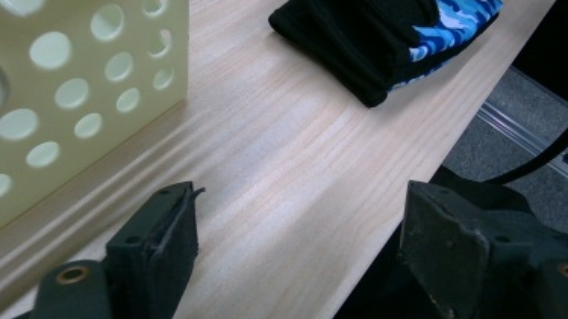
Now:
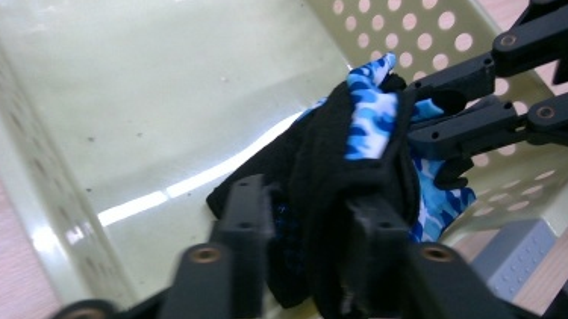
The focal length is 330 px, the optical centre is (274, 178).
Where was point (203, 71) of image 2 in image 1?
out of view
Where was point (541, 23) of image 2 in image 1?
out of view
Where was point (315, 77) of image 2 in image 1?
out of view
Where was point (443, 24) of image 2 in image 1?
out of view
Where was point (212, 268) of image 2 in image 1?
on the gripper
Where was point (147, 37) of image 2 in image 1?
out of view
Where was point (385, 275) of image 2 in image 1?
on the gripper
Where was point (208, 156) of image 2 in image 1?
out of view
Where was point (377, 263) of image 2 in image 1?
on the gripper
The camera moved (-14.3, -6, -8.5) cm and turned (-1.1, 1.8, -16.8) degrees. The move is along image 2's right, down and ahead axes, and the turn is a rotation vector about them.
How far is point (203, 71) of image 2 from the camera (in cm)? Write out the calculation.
Same point in image 1: out of view, so can't triangulate
Depth by eye ≈ 19.5 cm
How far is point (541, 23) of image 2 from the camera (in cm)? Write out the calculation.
Same point in image 1: out of view, so can't triangulate
Depth by eye ≈ 12.7 cm
